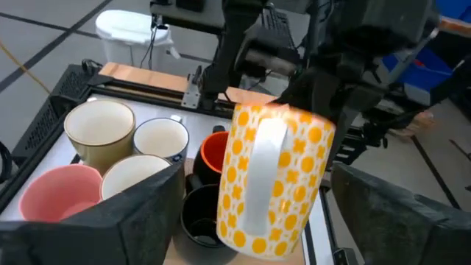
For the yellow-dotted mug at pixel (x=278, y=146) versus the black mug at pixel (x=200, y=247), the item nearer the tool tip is the yellow-dotted mug.
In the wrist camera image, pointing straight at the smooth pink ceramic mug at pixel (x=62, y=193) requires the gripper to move down.
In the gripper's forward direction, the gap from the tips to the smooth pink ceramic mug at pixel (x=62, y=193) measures 7.1 inches.
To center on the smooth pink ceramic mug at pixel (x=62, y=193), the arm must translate left.
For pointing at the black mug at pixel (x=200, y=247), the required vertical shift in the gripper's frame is down.
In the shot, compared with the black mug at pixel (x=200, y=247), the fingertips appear higher.
